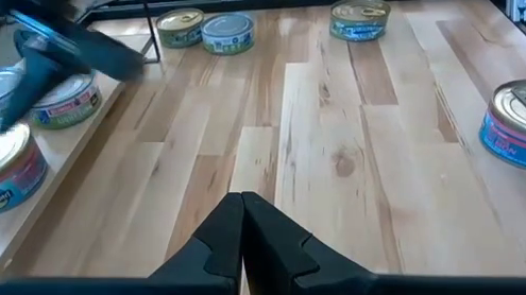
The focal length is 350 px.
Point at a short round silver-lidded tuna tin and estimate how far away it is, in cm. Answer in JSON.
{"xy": [227, 29], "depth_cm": 53.1}
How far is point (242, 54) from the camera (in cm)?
53.2
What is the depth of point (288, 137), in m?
0.378
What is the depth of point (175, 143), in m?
0.398
